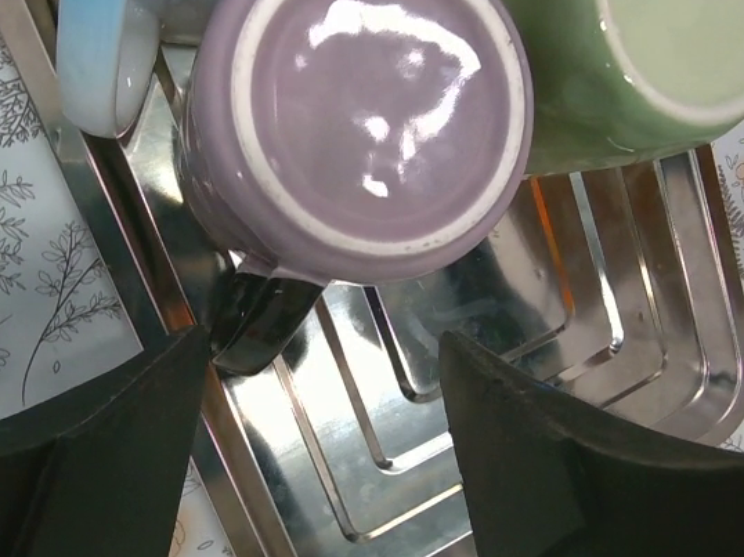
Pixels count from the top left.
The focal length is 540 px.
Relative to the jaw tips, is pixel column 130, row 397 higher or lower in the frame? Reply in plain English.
In the frame, pixel column 130, row 397 appears lower than the jaw tips.
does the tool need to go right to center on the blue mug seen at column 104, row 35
Nope
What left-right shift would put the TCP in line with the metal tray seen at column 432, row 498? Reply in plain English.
4.6 centimeters to the right to line up with the metal tray seen at column 432, row 498.
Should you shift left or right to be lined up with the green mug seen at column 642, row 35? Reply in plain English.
The green mug seen at column 642, row 35? right.
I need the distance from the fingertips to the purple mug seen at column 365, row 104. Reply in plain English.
About 6.4 centimeters straight-line.
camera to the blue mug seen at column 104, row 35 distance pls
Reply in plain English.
Roughly 12.7 centimeters from the viewpoint.
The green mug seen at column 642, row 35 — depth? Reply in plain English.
I'd estimate 13.4 centimeters.
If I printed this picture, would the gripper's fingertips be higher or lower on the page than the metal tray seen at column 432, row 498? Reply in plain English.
In the picture, the gripper's fingertips appear higher than the metal tray seen at column 432, row 498.
